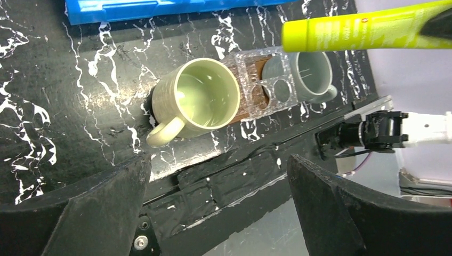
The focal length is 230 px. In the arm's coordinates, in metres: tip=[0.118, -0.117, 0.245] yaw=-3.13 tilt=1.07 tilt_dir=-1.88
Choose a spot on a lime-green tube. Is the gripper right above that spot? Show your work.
Lime-green tube: at (386, 29)
Going straight down, the gripper lands at: (141, 155)
Error right in the image ≈ 0.129 m
Error up in the image ≈ 0.105 m
Image right, in the arm's axes = (cos(yaw), sin(yaw)) = (cos(-3.13), sin(-3.13)) = (-1.000, -0.012)
Image up, in the arm's axes = (-sin(yaw), cos(yaw)) = (0.012, -1.000)
Move = error right × image right + error up × image up = 0.129 × (-1.000, -0.012) + 0.105 × (0.012, -1.000) = (-0.128, -0.107) m
Target = tip + move = (0.118, -0.117) + (-0.128, -0.107) = (-0.010, -0.224) m
Distance to move = √((-0.128)² + (-0.107)²) = 0.167 m
Lined up (within 0.02 m)? 0.167 ≥ 0.02, so no
